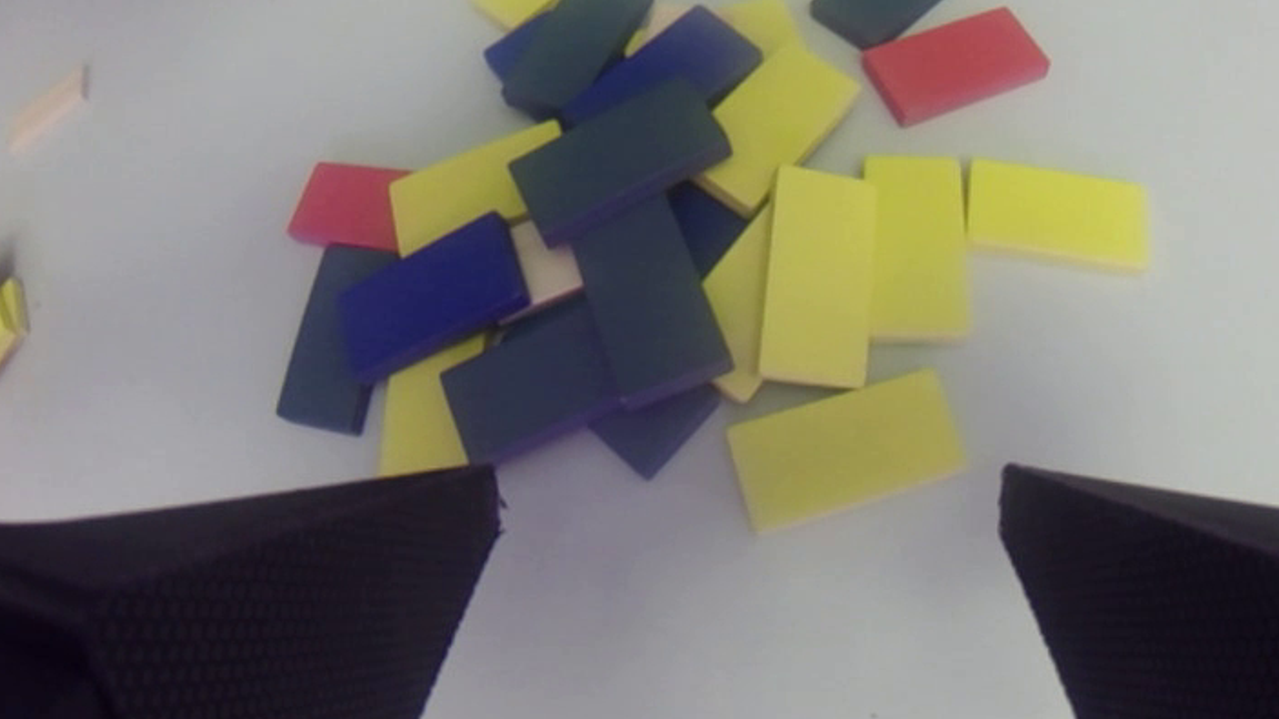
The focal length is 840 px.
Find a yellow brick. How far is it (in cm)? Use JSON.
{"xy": [841, 448], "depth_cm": 15.3}
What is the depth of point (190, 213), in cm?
19.1
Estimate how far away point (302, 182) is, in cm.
19.2
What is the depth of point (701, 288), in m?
0.156
